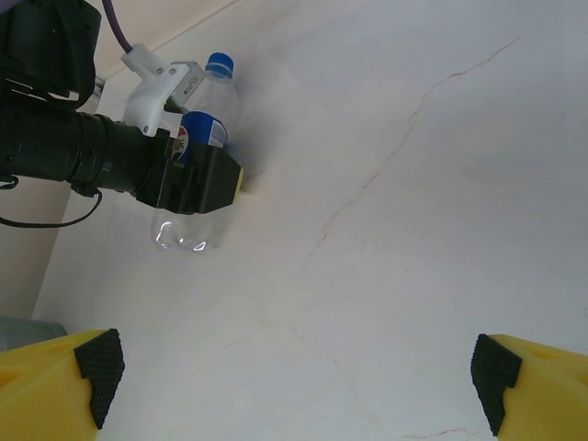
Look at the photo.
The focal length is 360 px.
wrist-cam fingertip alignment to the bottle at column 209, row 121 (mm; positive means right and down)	-82, -3
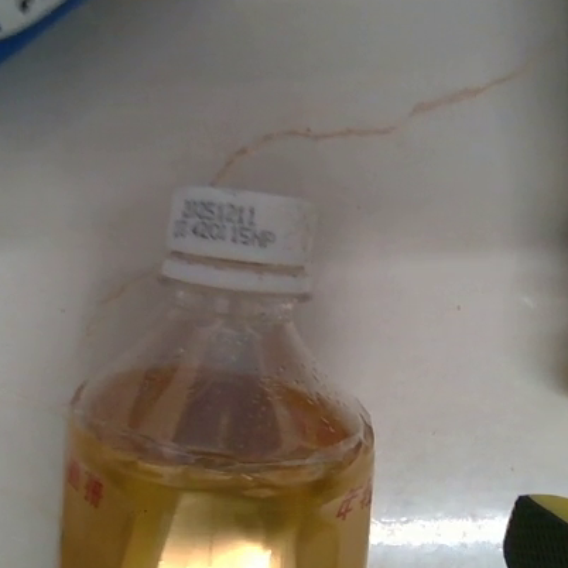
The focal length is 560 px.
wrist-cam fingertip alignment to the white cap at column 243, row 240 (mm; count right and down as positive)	2, -41
